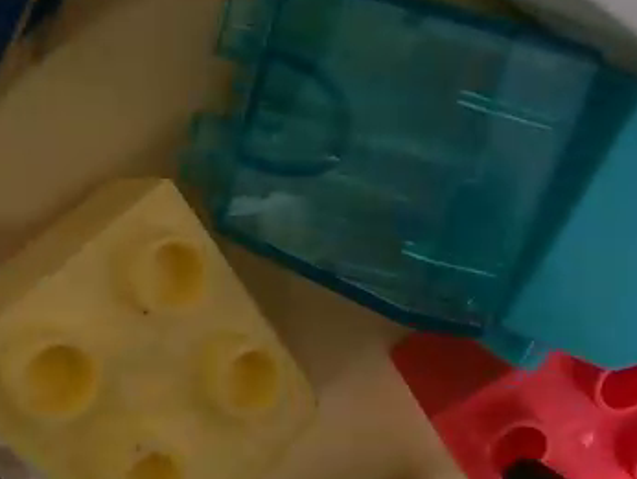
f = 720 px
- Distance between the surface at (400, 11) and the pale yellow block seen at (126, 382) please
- ~5.3 centimetres
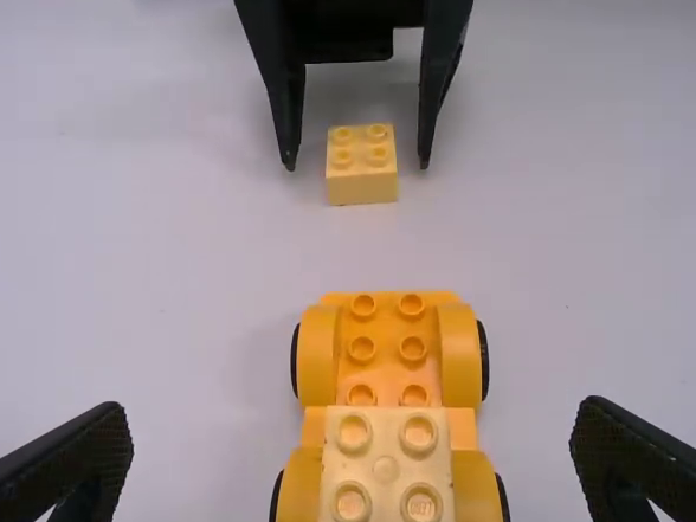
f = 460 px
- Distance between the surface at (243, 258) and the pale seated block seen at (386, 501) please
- ~12.7 centimetres
